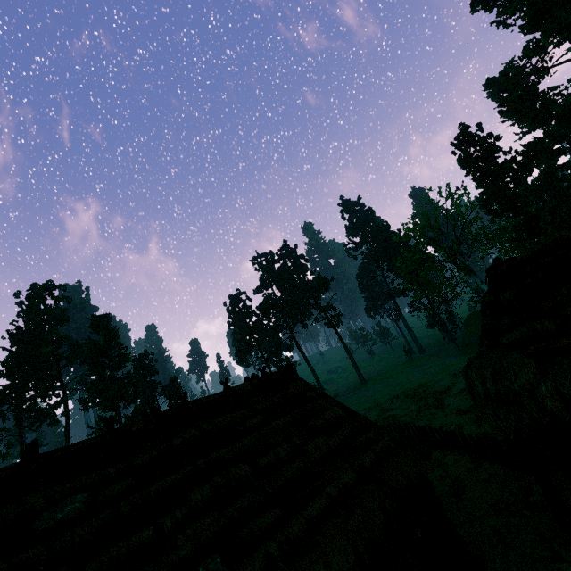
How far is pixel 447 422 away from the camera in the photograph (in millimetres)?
17953

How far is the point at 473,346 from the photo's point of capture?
40.5 metres

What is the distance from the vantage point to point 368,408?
116 feet

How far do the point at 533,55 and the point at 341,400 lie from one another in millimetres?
63348

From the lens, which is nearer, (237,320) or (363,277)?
(237,320)

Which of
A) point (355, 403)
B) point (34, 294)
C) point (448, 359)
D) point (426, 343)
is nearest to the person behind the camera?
point (355, 403)

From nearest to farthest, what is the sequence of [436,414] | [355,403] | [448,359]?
1. [436,414]
2. [355,403]
3. [448,359]

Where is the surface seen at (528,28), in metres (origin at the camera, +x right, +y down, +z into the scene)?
(34.46, -36.36, 40.47)

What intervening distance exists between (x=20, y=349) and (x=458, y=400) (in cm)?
6018

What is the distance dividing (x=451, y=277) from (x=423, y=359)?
740 inches

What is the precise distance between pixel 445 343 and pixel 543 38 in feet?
170

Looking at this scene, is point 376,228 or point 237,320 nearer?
point 237,320

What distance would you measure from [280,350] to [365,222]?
37.1m

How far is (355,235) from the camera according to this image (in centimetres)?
7225

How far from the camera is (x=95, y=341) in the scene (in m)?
54.4

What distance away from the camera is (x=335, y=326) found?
60.0 m

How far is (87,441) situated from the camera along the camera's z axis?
780 cm

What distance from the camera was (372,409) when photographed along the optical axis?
1337 inches

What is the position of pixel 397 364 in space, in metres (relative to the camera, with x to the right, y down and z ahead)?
(24.85, 17.53, 63.38)

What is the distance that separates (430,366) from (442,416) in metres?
27.9

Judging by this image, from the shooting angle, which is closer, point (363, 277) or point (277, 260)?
point (277, 260)

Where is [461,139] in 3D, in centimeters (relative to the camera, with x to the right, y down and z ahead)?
(2401, -1988, 3891)

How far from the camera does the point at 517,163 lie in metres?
33.7
